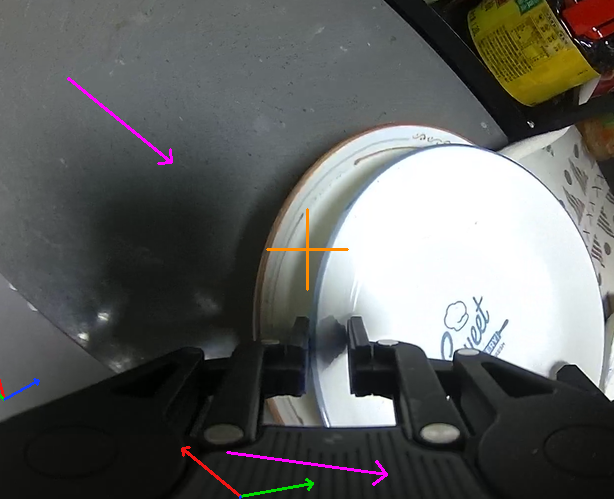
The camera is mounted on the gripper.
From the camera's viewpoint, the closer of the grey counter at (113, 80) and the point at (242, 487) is the point at (242, 487).
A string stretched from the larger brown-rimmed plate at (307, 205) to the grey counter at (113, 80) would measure 117mm.
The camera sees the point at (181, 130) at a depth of 165mm.
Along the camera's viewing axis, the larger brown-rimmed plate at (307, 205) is 150mm out.
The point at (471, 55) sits 222mm from the camera.
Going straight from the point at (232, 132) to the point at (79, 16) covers 116mm.
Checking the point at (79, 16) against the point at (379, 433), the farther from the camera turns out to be the point at (79, 16).
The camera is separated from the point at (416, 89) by 227mm.
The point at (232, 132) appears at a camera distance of 175mm.
